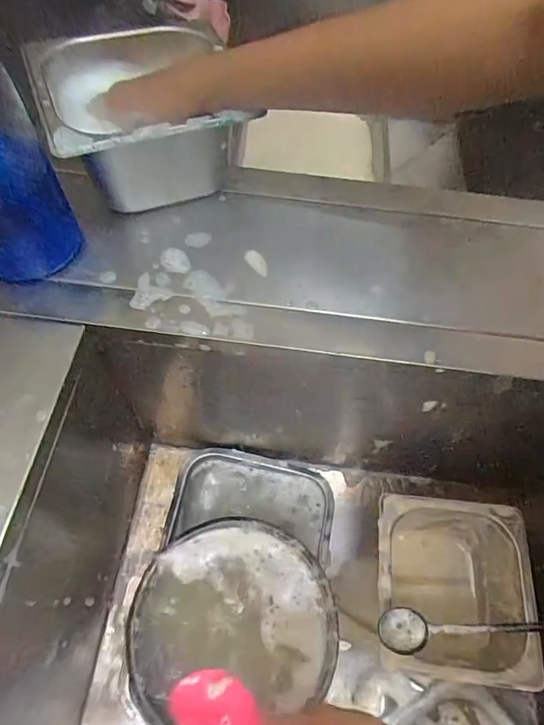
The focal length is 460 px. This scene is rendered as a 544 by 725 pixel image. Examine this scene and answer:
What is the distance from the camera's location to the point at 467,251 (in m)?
0.453

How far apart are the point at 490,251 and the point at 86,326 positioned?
389 millimetres

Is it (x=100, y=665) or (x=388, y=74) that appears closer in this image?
(x=388, y=74)

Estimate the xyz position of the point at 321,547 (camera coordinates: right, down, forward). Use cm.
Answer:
(6.2, 23.2, 57.9)

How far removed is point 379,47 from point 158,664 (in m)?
0.597

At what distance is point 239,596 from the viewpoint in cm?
52.4

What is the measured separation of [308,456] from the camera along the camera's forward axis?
652 mm

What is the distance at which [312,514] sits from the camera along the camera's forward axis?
601 mm

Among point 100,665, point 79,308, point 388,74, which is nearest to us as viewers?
point 388,74

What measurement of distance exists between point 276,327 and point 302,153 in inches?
7.13

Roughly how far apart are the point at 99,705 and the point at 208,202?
0.555 meters

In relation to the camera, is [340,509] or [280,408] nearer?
[280,408]

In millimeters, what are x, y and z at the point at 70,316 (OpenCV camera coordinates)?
(-175, -40, 400)

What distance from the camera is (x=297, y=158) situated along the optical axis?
0.461m

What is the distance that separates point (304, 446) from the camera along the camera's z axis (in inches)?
24.75

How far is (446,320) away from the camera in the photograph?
411mm

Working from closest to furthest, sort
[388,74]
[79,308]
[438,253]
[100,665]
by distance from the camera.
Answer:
[388,74] → [79,308] → [438,253] → [100,665]

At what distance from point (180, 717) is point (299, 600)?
16.0 centimetres

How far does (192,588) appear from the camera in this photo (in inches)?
20.66

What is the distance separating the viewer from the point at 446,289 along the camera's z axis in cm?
42.9

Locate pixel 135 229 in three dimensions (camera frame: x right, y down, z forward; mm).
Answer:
(-135, -131, 456)

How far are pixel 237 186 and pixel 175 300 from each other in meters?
0.159

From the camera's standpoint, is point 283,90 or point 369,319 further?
point 369,319
